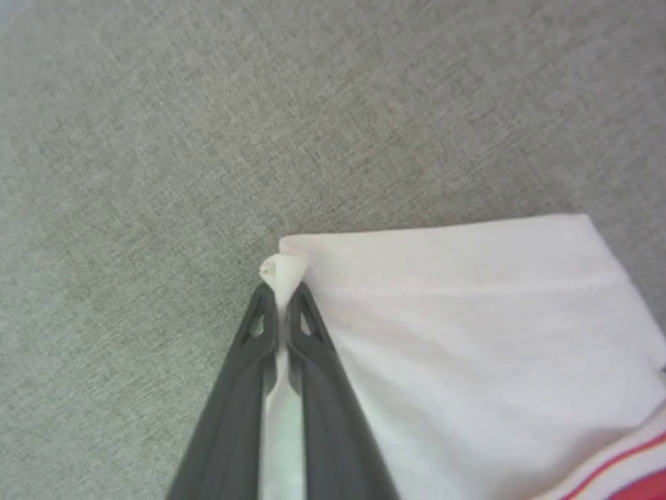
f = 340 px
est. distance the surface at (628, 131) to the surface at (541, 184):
1.2 inches.
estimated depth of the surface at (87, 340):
4.5 inches.
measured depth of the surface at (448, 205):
4.3 inches.
